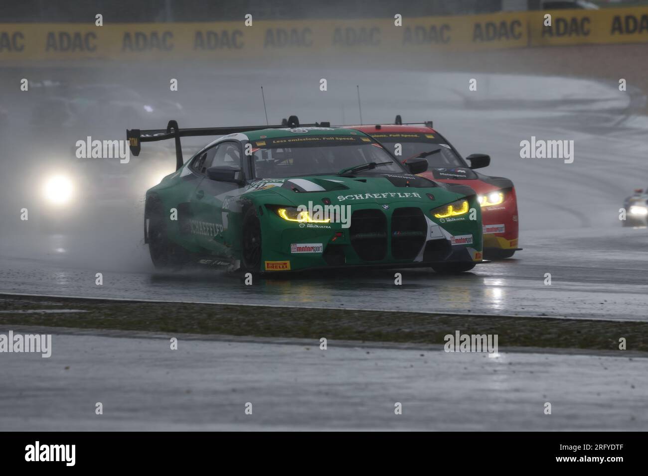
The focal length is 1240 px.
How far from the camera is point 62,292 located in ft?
33.8

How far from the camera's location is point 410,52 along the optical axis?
137ft

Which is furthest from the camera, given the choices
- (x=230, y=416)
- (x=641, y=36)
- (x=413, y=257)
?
(x=641, y=36)

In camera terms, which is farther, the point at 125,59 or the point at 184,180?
the point at 125,59

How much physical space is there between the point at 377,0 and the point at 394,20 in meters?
5.63

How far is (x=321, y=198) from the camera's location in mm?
10391

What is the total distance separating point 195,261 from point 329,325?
409cm

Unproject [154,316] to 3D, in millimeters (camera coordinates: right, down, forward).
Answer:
(-1171, 547, 8555)

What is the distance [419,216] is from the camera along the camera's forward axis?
10547mm

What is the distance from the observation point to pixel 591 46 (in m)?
40.5

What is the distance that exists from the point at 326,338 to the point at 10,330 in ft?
6.85

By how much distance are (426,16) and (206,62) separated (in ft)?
30.0

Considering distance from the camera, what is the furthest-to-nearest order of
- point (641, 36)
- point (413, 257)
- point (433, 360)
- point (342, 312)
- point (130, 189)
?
point (641, 36) → point (130, 189) → point (413, 257) → point (342, 312) → point (433, 360)

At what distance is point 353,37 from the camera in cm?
4172

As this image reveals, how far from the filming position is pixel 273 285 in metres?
10.4

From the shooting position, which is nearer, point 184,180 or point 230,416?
point 230,416

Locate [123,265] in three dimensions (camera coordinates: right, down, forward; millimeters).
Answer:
(-2109, 286, 13031)

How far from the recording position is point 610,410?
5.52m

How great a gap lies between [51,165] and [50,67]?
1605 cm

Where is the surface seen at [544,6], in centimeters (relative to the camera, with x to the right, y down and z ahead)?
(832, -877, 4675)

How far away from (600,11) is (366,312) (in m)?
35.0

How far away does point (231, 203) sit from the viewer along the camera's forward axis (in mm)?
10938

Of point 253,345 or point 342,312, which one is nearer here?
point 253,345
